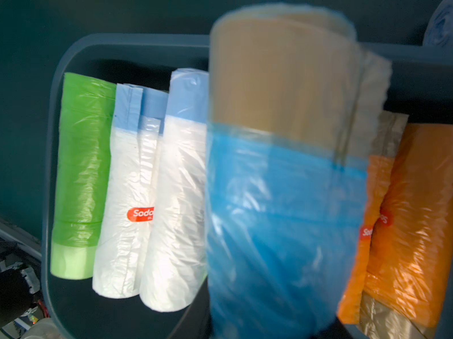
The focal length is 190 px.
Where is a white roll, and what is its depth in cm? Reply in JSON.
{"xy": [174, 271], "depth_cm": 12.7}
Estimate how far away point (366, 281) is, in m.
0.14
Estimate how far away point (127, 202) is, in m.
0.13
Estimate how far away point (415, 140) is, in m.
0.13
